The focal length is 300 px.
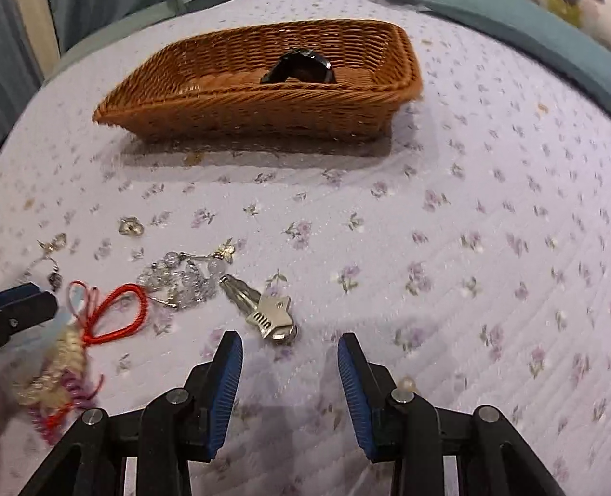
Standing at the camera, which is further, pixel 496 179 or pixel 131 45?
pixel 131 45

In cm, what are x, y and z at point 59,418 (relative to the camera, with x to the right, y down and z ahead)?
(-14.3, 9.8, 10.5)

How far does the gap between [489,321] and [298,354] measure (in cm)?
10.2

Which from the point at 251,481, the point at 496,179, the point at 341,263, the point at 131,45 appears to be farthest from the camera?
the point at 131,45

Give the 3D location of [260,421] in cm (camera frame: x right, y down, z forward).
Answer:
(-2.0, 7.8, 11.6)

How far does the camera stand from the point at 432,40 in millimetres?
394

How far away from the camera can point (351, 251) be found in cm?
16.5

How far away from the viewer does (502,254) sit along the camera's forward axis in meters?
0.155

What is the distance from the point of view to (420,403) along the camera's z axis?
0.072 m

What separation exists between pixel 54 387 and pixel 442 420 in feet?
0.601

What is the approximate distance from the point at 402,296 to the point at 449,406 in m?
0.061

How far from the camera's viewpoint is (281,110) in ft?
0.633

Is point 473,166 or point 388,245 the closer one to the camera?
point 388,245

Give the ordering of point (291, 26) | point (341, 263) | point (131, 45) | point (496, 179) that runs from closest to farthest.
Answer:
point (341, 263) < point (496, 179) < point (291, 26) < point (131, 45)

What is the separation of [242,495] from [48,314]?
0.161 meters

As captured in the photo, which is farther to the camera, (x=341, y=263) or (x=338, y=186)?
(x=338, y=186)

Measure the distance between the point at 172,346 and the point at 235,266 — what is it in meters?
0.058

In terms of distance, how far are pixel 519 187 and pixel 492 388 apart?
0.527ft

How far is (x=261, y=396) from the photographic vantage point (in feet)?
0.404

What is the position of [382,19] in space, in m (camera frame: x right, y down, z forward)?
(0.166, -0.480, 0.468)

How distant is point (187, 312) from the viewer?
0.152 metres

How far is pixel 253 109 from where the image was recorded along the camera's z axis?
195 millimetres

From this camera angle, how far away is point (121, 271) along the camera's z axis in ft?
0.557
